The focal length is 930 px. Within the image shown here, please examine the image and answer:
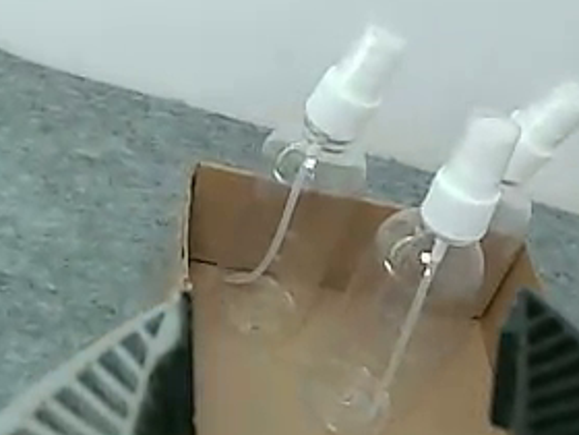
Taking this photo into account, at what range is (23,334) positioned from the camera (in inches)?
12.69

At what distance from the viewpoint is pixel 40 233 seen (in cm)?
35.6

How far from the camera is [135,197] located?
383 millimetres

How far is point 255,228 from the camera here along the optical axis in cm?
37.6

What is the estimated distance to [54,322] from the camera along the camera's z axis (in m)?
0.329

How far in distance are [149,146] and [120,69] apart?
0.424 ft

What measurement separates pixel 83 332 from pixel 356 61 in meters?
0.135

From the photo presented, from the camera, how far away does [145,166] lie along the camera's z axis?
398mm

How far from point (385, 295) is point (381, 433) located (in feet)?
0.167

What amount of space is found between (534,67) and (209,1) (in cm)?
18.1

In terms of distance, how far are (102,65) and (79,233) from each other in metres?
0.185

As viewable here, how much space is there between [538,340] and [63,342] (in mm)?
236

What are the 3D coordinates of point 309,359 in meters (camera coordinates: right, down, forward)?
(0.007, 0.053, 0.352)

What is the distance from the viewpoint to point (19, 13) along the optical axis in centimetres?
50.0

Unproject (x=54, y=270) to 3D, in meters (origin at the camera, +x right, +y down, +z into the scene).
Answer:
(-0.086, 0.019, 0.345)

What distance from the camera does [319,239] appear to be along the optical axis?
38.1 cm

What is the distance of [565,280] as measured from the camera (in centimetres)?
42.2

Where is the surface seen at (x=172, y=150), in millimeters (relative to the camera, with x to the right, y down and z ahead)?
(-52, -30, 411)
